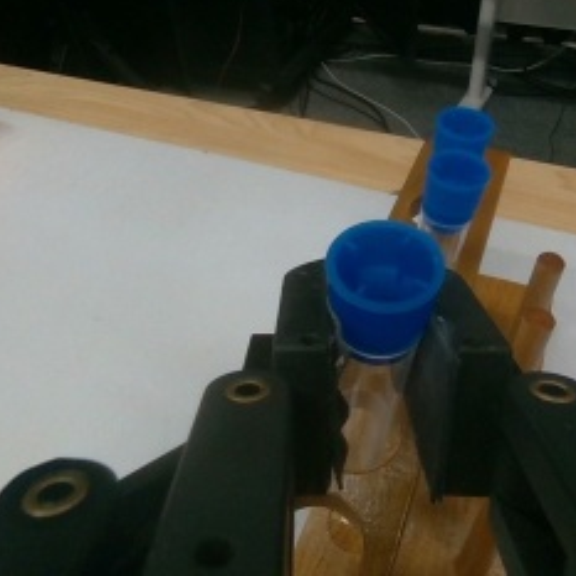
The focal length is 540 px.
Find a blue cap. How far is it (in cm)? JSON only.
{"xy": [384, 263], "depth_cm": 9.1}
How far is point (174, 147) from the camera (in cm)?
39.4
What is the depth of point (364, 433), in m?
0.097
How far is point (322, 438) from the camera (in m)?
0.079
